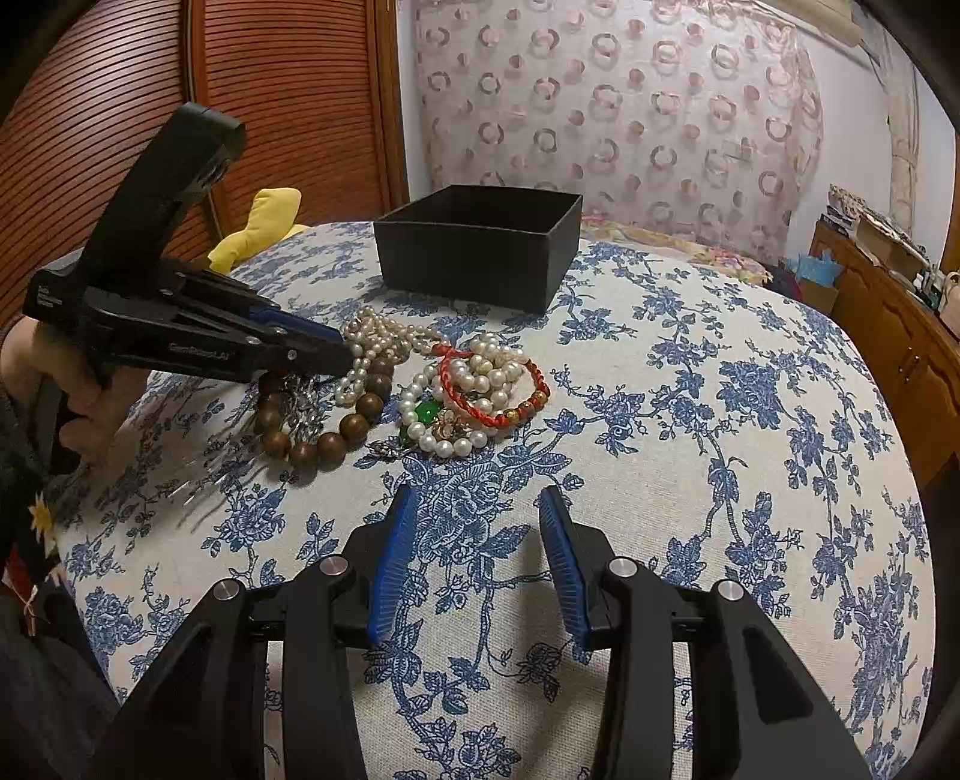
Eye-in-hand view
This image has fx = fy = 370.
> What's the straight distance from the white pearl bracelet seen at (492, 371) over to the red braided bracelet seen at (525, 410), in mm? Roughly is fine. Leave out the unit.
24
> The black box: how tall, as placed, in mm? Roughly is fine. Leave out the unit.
57
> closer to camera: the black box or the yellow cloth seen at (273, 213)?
black box
